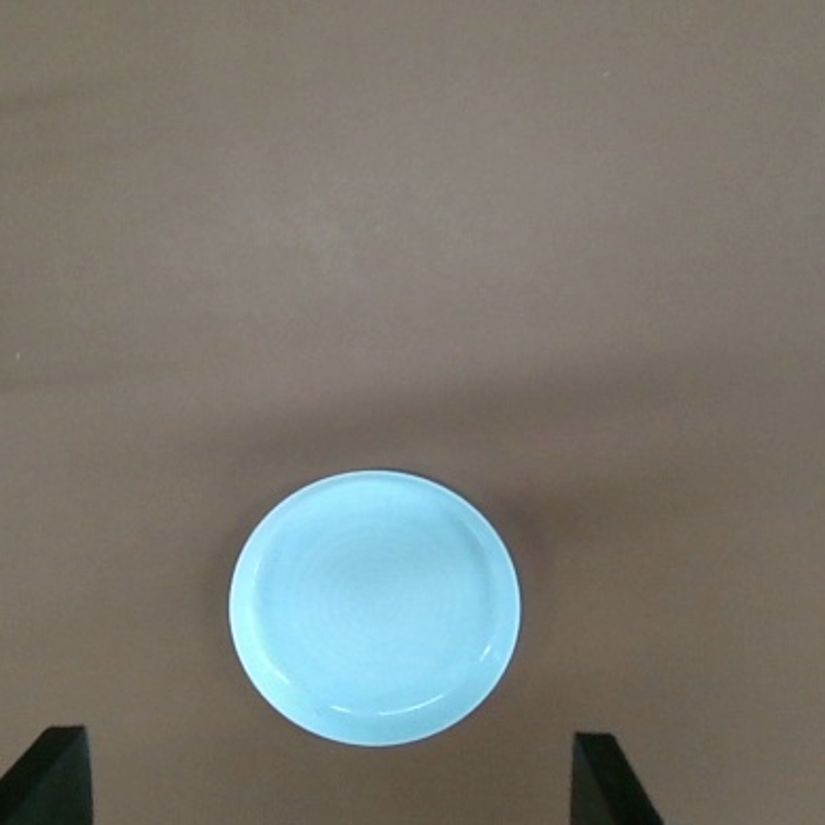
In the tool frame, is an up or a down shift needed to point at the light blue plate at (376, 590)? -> It's down.
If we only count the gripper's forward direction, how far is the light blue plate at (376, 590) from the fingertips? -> About 36.7 centimeters, forward only.
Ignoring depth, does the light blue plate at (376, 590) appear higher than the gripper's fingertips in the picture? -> Yes.
